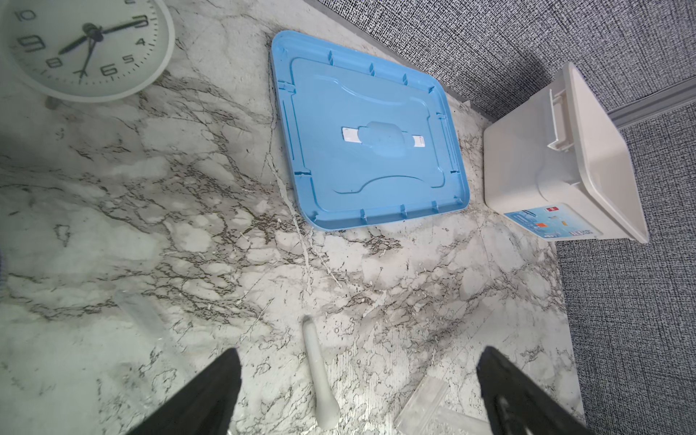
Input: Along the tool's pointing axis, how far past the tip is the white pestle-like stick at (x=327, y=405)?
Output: 8.1 centimetres
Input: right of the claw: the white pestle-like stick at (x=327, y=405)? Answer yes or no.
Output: No
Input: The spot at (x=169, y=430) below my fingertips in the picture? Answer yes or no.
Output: Yes
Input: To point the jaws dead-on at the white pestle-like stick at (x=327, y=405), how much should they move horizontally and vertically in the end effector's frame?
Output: Left by 2.9 centimetres, down by 17.4 centimetres
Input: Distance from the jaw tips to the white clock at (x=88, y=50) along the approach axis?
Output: 14.7 centimetres
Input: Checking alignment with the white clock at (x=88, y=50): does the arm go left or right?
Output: Left
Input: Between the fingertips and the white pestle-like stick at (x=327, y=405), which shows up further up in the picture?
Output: The fingertips
